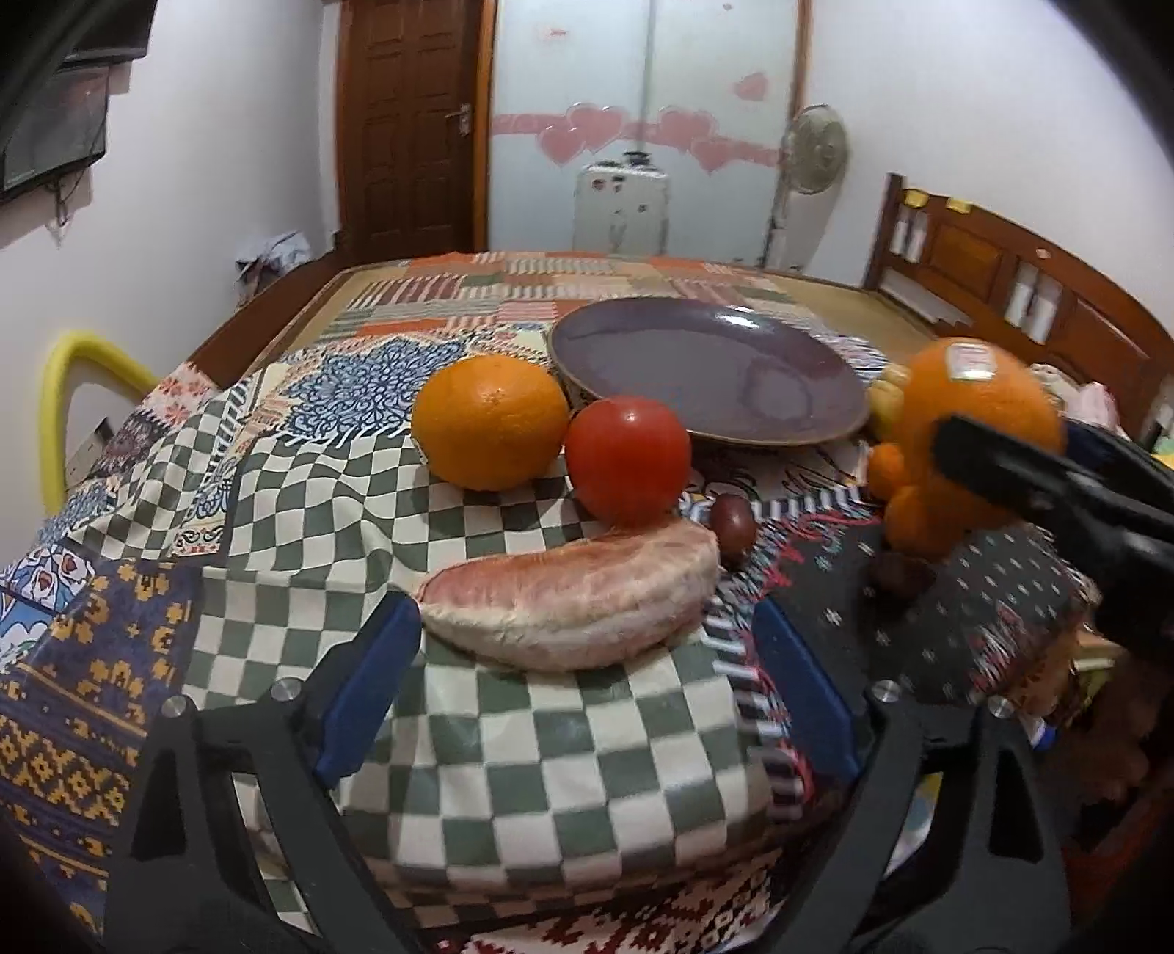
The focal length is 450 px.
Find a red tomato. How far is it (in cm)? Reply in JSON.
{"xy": [629, 465], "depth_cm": 14.7}
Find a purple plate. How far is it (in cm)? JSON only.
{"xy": [739, 376], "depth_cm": 26.6}
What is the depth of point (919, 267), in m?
1.152
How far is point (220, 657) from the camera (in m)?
0.109
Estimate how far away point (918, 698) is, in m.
0.110
